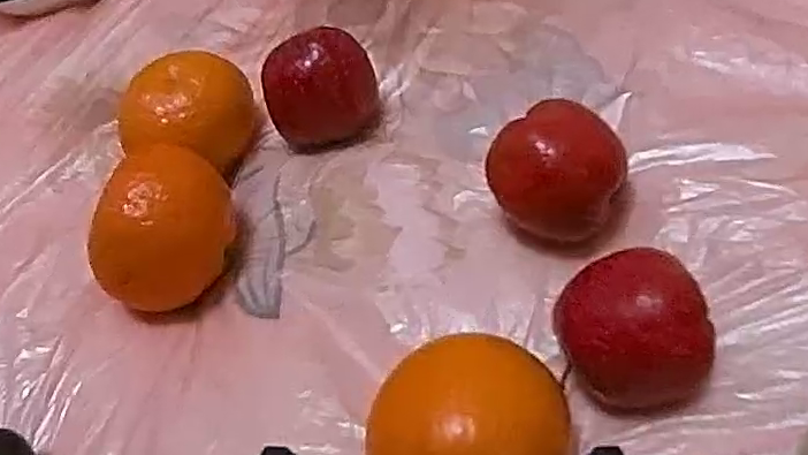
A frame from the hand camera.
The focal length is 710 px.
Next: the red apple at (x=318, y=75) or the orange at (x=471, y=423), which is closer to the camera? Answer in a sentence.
Of the orange at (x=471, y=423) and the red apple at (x=318, y=75), the one nearer the lens is the orange.
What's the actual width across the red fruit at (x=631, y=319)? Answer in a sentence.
Side to side, the width of the red fruit at (x=631, y=319) is about 29 mm.
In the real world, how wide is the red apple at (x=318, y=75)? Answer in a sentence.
The estimated width of the red apple at (x=318, y=75) is 33 mm.
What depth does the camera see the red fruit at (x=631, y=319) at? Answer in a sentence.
The red fruit at (x=631, y=319) is at a depth of 130 mm.
